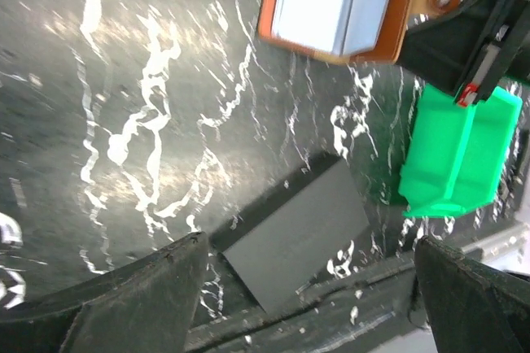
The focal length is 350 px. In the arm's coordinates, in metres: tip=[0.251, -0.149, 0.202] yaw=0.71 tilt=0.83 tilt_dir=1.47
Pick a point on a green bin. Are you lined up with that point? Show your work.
Green bin: pixel (452, 168)
Going straight down, the gripper lands at: (169, 159)
Gap right in the image ≈ 0.289 m
Gap up in the image ≈ -0.037 m
Image right, in the arm's axes = (cos(yaw), sin(yaw)) = (cos(0.71), sin(0.71)) = (0.758, 0.652)
Image up, in the arm's axes = (-sin(yaw), cos(yaw)) = (-0.652, 0.758)
Move = gap right · image right + gap up · image up = 0.289 · (0.758, 0.652) + (-0.037) · (-0.652, 0.758) = (0.243, 0.160) m
Target = tip + move = (0.251, -0.149) + (0.243, 0.160) = (0.494, 0.011) m
Distance to move = √(0.243² + 0.160²) = 0.291 m
Lined up (within 0.02 m)? 0.291 ≥ 0.02, so no
